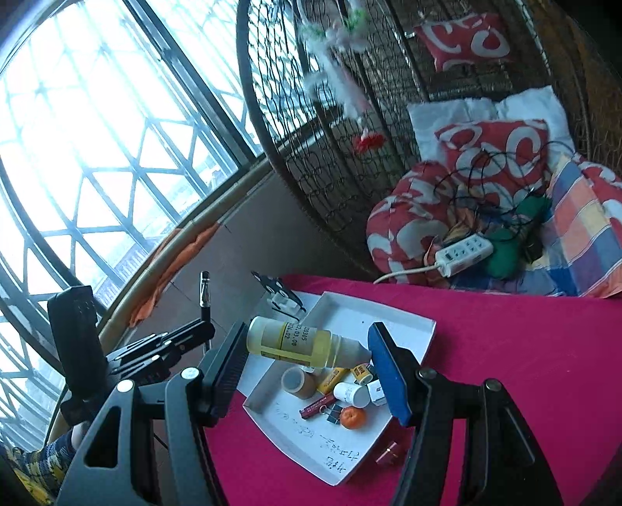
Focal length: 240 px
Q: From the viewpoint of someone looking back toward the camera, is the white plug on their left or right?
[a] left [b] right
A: [a]
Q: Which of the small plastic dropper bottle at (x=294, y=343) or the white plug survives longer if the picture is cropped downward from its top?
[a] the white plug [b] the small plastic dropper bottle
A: [b]
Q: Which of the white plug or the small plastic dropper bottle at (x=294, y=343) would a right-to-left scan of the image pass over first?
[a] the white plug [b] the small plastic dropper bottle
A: [a]
